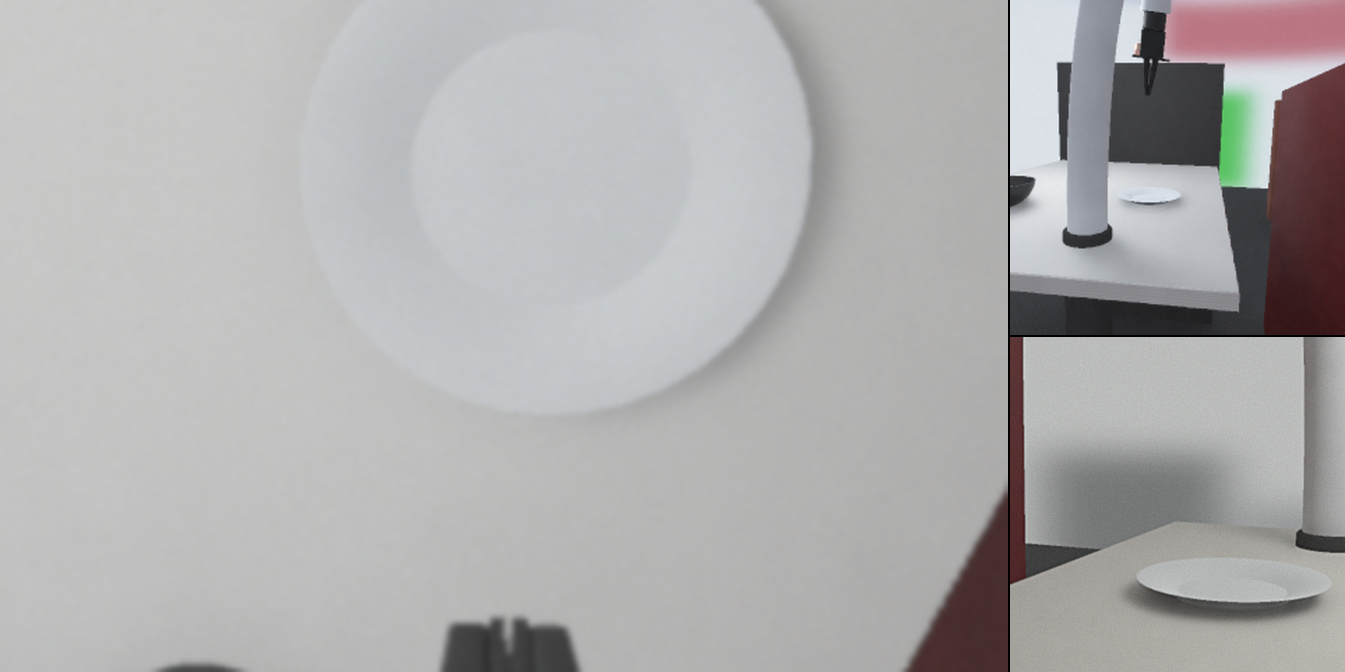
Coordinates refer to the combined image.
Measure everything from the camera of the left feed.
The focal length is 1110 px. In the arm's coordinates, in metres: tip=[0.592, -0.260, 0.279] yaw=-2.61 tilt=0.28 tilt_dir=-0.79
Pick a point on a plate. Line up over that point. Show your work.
Plate: at (556, 162)
Going straight down, the gripper lands at: (520, 193)
Error right in the picture ≈ 0.012 m
Error up in the picture ≈ 0.011 m
Picture right, in the arm's axes = (cos(yaw), sin(yaw)) = (cos(-2.61), sin(-2.61)) = (-0.862, -0.507)
Picture up, in the arm's axes = (-sin(yaw), cos(yaw)) = (0.507, -0.862)
Move = error right · picture right + error up · picture up = 0.012 · (-0.862, -0.507) + 0.011 · (0.507, -0.862) = (-0.005, -0.016) m
Goal = tip + move = (0.592, -0.260) + (-0.005, -0.016) = (0.587, -0.276) m
Distance to move = √((-0.005)² + (-0.016)²) = 0.017 m
Lined up before the move (within 0.02 m)? 0.017 < 0.02, so yes
